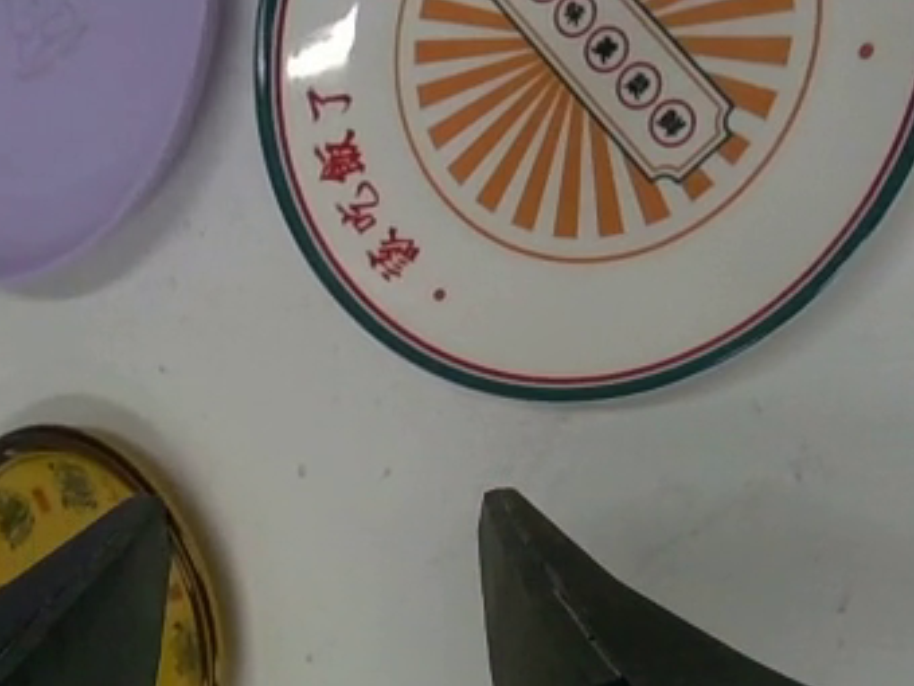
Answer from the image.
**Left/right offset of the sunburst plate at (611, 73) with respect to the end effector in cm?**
6.8 right

